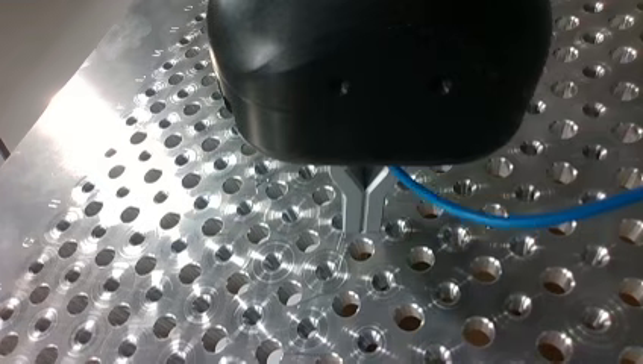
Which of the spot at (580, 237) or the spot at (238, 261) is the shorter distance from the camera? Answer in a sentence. From the camera's viewpoint, the closer of the spot at (580, 237) and the spot at (238, 261) is the spot at (580, 237).
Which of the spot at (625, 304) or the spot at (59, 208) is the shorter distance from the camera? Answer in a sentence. From the camera's viewpoint, the closer of the spot at (625, 304) and the spot at (59, 208) is the spot at (625, 304).
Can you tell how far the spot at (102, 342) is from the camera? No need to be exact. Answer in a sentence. Along the camera's viewing axis, the spot at (102, 342) is 16 cm out.
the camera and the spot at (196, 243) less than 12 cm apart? No
